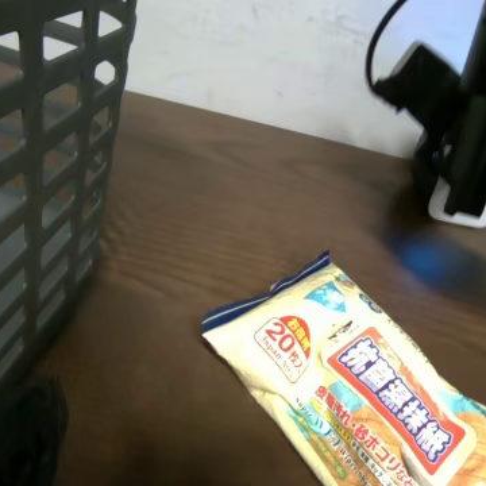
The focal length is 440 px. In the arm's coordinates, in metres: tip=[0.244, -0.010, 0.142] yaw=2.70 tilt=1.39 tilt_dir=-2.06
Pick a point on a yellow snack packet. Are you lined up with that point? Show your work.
Yellow snack packet: pixel (367, 377)
Going straight down, the gripper lands: below the image
Error right in the image ≈ 0.091 m
Error up in the image ≈ 0.109 m
Image right, in the arm's axes = (cos(yaw), sin(yaw)) = (cos(2.70), sin(2.70)) = (-0.904, 0.427)
Image up, in the arm's axes = (-sin(yaw), cos(yaw)) = (-0.427, -0.904)
Move = error right × image right + error up × image up = 0.091 × (-0.904, 0.427) + 0.109 × (-0.427, -0.904) = (-0.129, -0.060) m
Goal = tip + move = (0.244, -0.010) + (-0.129, -0.060) = (0.115, -0.070) m
Length of the move = √((-0.129)² + (-0.060)²) = 0.142 m
Lined up (within 0.02 m)? 0.142 ≥ 0.02, so no
